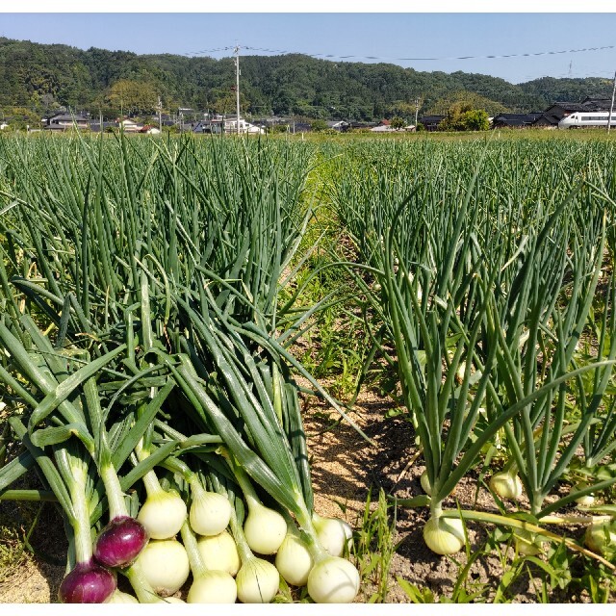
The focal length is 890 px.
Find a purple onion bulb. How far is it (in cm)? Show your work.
Position in the image: (87, 584)
Edge pixels: (58, 592), (115, 577)
Size in pixels = √((115 − 58)² + (592 − 577)²) = 59 px
Actual size ≈ 8.6 cm
Depth = focal length × actual size ÷ size in pixels = 890 × 8.6 ÷ 59 = 129.7 cm
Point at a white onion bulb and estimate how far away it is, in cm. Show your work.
Position in the image: (165, 566)
Edge pixels: (158, 541), (172, 594)
Size in pixels = √((172 − 158)² + (594 − 541)²) = 55 px
Actual size ≈ 8.4 cm
Depth = focal length × actual size ÷ size in pixels = 890 × 8.4 ÷ 55 = 135.9 cm
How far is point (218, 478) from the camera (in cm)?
147.1
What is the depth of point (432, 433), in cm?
141.2
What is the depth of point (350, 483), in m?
1.641
